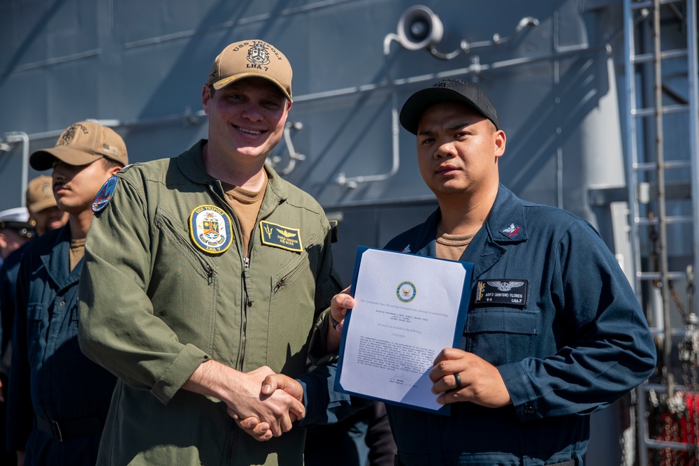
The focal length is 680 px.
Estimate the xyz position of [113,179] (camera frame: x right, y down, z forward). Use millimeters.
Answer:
(-813, -186, 2344)

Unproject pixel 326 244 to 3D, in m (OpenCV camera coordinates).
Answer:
(-0.09, 0.05, 2.65)

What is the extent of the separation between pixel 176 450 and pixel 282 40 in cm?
459

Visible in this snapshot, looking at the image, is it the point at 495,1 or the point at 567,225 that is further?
the point at 495,1

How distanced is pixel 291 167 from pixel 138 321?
3.80 metres

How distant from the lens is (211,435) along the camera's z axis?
86.3 inches

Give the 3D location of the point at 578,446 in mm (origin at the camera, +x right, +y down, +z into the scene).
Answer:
(710, 664, 2109)

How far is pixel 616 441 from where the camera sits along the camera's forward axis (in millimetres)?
4379

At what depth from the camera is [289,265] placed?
7.94ft

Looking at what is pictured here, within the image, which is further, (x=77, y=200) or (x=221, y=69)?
(x=77, y=200)

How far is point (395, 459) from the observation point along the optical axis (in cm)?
234

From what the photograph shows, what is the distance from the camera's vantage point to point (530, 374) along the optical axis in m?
2.02

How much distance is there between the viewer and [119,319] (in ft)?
6.81

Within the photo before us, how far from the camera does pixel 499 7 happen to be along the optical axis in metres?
5.16

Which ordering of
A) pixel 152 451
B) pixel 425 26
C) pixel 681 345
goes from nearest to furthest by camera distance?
pixel 152 451 < pixel 681 345 < pixel 425 26

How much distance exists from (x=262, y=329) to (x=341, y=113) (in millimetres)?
3663

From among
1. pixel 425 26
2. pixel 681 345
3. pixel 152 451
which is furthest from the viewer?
pixel 425 26

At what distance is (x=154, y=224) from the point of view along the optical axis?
2.25m

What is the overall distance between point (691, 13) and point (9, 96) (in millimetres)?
7001

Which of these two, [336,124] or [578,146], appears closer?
[578,146]

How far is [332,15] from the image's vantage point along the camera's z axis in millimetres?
5828

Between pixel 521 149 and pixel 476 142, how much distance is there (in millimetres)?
2846

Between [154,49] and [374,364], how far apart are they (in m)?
5.52
